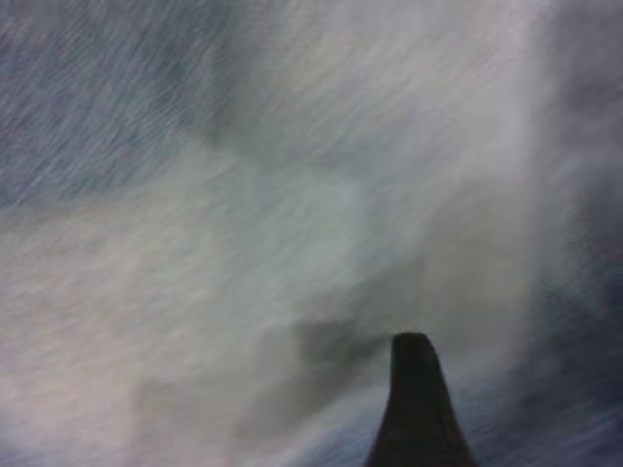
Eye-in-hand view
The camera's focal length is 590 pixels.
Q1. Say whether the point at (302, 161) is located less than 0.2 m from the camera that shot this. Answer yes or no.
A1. yes

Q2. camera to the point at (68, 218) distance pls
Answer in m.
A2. 0.127 m.

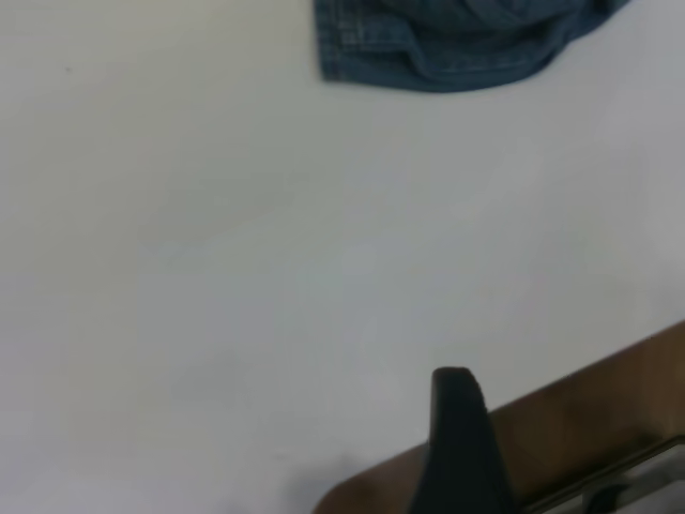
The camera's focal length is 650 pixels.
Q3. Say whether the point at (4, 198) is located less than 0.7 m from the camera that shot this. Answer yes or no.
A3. yes

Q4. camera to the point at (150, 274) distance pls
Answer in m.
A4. 0.495 m.

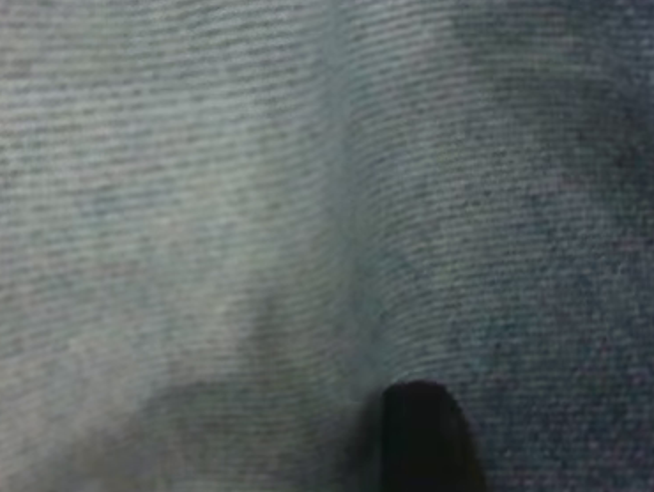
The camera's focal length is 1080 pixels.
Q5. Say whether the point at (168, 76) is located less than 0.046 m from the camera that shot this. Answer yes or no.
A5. no

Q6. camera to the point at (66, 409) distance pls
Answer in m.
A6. 0.106 m.

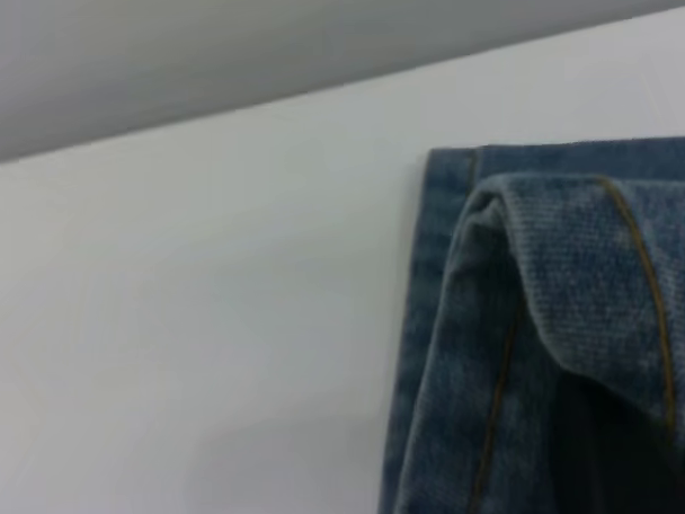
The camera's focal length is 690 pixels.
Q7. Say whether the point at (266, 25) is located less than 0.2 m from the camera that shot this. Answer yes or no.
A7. no

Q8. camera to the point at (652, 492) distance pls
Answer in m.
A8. 0.086 m.

